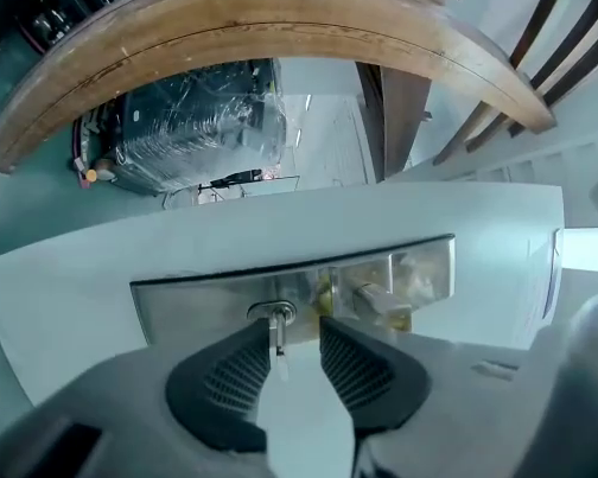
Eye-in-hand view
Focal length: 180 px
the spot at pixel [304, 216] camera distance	14 centimetres
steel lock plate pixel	[190, 294]
